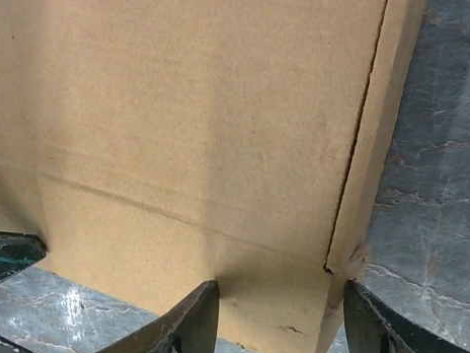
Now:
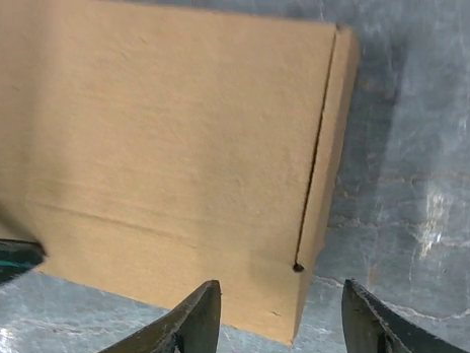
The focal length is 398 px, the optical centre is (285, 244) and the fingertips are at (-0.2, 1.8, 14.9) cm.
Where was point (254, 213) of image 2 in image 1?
[279, 196]
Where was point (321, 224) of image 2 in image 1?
[363, 211]
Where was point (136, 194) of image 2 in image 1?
[142, 166]
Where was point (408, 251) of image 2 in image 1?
out of view
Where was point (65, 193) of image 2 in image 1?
[66, 162]
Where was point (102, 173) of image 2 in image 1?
[105, 140]
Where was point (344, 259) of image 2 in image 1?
[398, 242]
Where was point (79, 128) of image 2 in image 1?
[79, 84]
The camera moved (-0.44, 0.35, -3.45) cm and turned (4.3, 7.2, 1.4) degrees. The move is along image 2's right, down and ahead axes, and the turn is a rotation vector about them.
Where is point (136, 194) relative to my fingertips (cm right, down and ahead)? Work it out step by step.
Match in image 1: (142, 166)
Lens distortion: small
Without the rotation = (142, 166) rotated by (-4.3, -7.2, -1.4) degrees = (83, 197)
Parallax in x = 83 - 136 = -53 px
Pixels from centre = 83 - 285 = -202 px
Depth = (focal length · move right - pixels from centre · move ahead) / parallax = (398 · (-0.44) - (-202) · (-3.45)) / (-53) = (-175.12 - 696.9) / (-53) = -872.02 / (-53) = 16.5 cm
Right of the camera = (x - centre x) · depth / focal length = (136 - 285) · 16.5 / 398 = -6.2 cm
Down from the camera = (y - centre y) · depth / focal length = (194 - 244) · 16.5 / 398 = -2.1 cm
From the fingertips = (right, down, depth) - fingertips = (-6.2, -2.1, 16.5) - (-0.2, 1.8, 14.9) = (-6.0, -3.9, 1.6) cm
Is that point where the fingertips would close? no
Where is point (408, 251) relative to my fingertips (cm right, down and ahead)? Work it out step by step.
Match in image 1: out of view, so can't triangulate
Estimated depth ≈ 20.0 cm
Right of the camera = (x - centre x) · depth / focal length = (408 - 285) · 20.0 / 398 = 6.2 cm
Down from the camera = (y - centre y) · depth / focal length = (251 - 244) · 20.0 / 398 = 0.4 cm
From the fingertips = (right, down, depth) - fingertips = (6.2, 0.4, 20.0) - (-0.2, 1.8, 14.9) = (6.4, -1.4, 5.1) cm
Is that point where the fingertips would close? no
